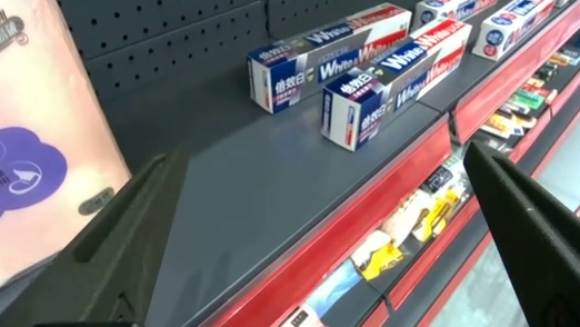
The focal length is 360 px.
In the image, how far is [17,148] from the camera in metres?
0.23

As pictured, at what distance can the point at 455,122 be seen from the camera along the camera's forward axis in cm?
40.3

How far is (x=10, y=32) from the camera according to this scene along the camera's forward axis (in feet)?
0.65

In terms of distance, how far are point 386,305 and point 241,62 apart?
0.51 meters

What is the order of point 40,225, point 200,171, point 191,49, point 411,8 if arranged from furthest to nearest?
point 411,8 → point 191,49 → point 200,171 → point 40,225

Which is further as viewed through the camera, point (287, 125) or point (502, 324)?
point (502, 324)

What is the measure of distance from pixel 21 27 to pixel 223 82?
0.27 m

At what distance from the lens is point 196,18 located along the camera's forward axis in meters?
0.49

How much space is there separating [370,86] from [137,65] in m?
0.29

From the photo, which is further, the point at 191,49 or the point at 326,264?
the point at 191,49

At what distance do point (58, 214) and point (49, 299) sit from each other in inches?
8.92

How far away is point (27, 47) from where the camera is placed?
0.21 meters

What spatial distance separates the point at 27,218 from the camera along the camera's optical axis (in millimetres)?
251

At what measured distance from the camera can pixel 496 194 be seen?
0.11 metres

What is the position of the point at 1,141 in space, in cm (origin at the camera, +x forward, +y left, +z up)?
(22.0, 17.0, 1.3)

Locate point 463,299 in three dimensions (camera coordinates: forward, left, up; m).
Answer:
(1.157, -0.561, -0.439)

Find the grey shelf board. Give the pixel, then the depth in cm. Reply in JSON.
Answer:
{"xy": [235, 185], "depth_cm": 33.2}

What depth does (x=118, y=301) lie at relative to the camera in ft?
0.26
